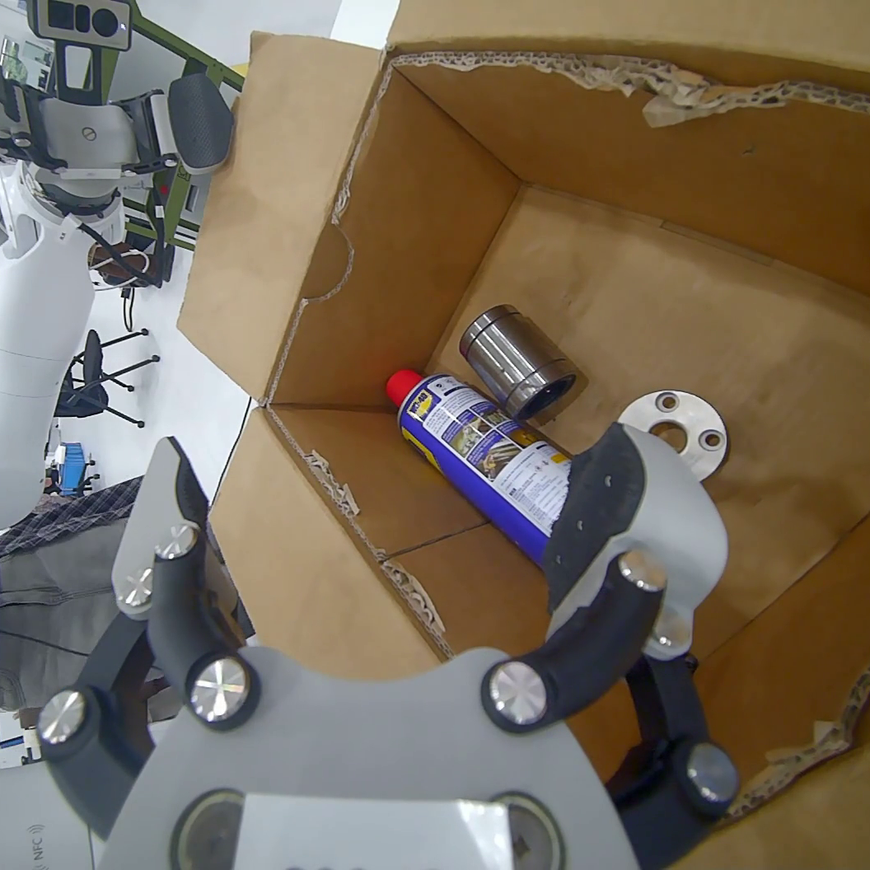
- A crop window is centered on the round metal flange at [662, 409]. To re-center it on the metal cylinder at [520, 363], which way should it slide, right or left?
- left
- If the photo is flipped horizontally, on which side of the round metal flange would the metal cylinder at [520, 363] appear: right or left?
- right
